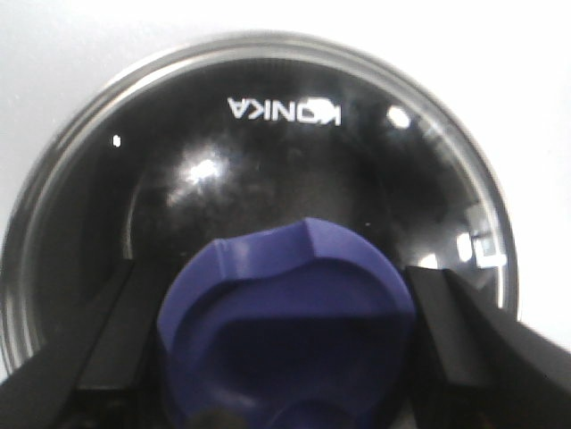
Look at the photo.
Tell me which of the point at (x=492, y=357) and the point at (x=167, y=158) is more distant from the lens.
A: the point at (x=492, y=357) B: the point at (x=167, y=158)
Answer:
B
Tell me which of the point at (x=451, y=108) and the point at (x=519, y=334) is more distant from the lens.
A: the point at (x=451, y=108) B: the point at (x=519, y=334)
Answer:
A
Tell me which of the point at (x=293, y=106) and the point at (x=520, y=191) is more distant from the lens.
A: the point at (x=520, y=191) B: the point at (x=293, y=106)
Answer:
A
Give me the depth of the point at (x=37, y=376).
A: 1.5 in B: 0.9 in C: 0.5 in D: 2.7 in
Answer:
D
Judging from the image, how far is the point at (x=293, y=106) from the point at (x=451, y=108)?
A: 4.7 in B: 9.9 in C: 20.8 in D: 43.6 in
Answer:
A
